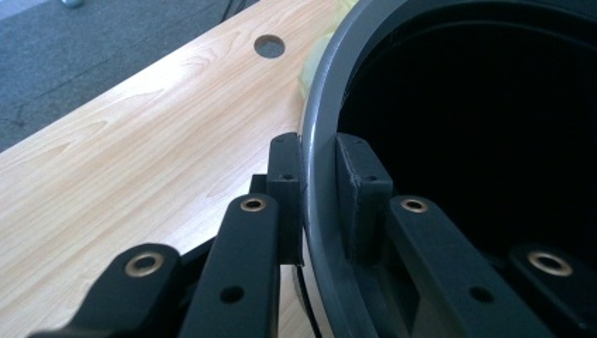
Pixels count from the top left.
Does the gap between the lens and the spot at pixel (273, 159) exceed 20cm? -> No
Out of the spot at pixel (400, 217) and the spot at pixel (23, 121), which is closer in? Tell me briefly. -> Looks like the spot at pixel (400, 217).
What's the distance between the spot at pixel (23, 121) and the spot at pixel (114, 226)? Tell me briefly. -> About 100cm.
20cm: is the spot at pixel (247, 157) farther than that from the camera? -> Yes
Please tell me the depth of the spot at pixel (228, 240) as seen from the camera. Tell me briefly. -> Estimated at 6cm.
What's the depth to the spot at pixel (114, 226)? Tell me briefly. -> 35cm, roughly.
